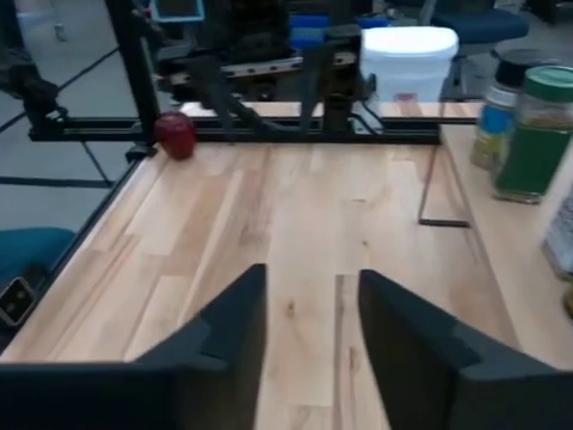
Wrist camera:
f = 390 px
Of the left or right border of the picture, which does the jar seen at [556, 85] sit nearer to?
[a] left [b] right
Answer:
b
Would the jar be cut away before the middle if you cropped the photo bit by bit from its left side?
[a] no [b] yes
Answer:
a
